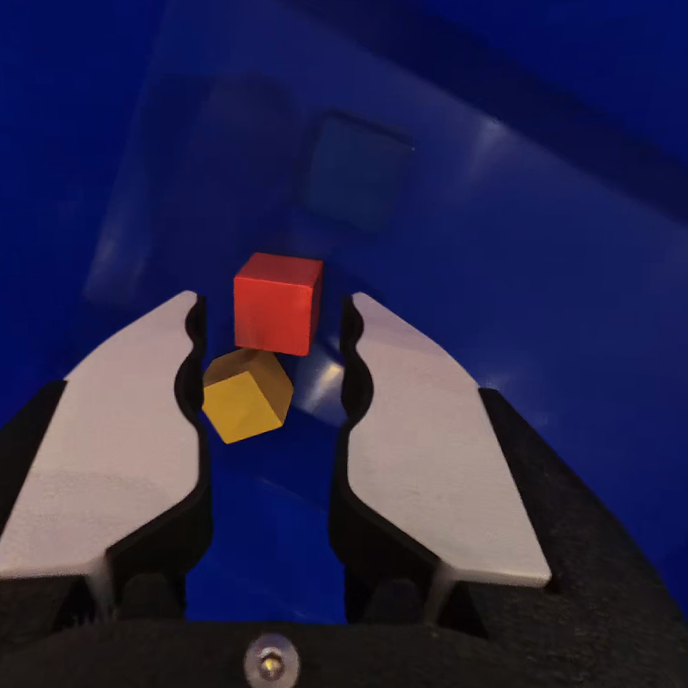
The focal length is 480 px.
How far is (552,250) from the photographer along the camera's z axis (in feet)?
0.535

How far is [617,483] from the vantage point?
205 millimetres

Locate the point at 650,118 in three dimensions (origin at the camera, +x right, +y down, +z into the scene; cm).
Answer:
(7.2, -5.5, 12.7)

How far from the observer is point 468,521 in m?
0.073

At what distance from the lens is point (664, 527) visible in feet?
0.701

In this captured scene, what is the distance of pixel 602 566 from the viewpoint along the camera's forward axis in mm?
70

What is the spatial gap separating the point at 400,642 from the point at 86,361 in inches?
2.95

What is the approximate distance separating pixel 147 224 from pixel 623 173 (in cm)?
15.3

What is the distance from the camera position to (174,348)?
0.098 meters

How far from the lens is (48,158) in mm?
119

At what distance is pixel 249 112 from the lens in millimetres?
147

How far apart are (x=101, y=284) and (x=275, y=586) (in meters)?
0.136

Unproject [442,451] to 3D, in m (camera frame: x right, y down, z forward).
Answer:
(0.015, 0.018, 0.084)

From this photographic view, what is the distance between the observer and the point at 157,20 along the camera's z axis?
0.434 ft

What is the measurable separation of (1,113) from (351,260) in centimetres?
10.9

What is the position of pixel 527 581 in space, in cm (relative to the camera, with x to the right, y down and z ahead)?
(2.2, 3.0, 6.7)
